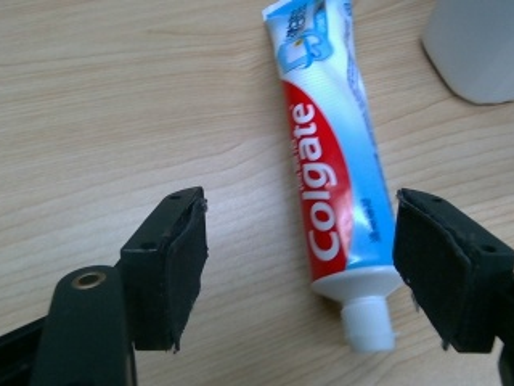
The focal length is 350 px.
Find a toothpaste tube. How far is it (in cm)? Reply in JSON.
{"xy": [347, 213], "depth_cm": 13.1}
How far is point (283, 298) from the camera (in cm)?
15.2
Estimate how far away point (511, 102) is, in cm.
20.4
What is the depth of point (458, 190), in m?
0.178
